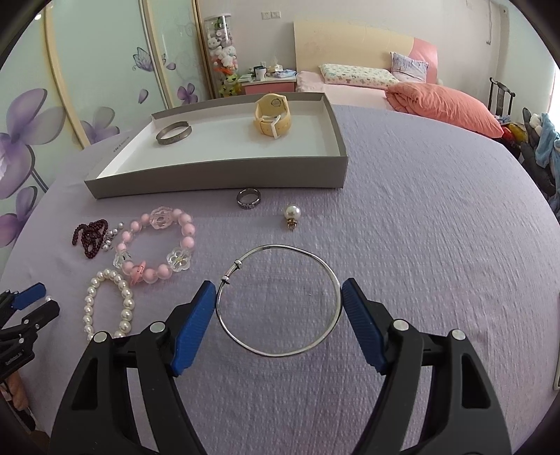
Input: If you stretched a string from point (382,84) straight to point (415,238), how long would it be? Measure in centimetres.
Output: About 178.1 cm.
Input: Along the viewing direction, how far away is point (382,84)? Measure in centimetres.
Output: I'd estimate 130.5 cm.
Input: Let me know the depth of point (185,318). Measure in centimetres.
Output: The camera is 7.5 cm from point (185,318).
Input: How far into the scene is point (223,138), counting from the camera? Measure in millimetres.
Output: About 274 mm from the camera.
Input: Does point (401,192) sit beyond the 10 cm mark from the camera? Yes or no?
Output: Yes.
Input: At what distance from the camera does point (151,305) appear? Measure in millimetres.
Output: Roughly 133 mm.
